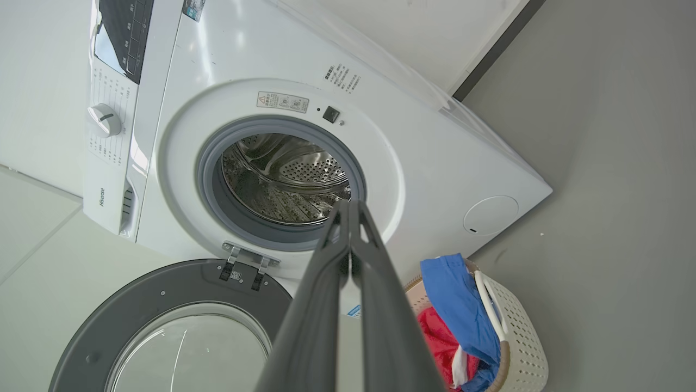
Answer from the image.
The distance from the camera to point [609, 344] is 37.8 centimetres.
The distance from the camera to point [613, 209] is 44.7 centimetres.
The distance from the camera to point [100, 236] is 119.2 centimetres.
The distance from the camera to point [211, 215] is 59.5 centimetres.
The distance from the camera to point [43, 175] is 123.7 centimetres.
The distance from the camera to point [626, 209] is 42.9 centimetres.
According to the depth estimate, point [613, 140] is 49.0 centimetres from the camera.
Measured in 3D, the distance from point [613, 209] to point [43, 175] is 208.9 centimetres.
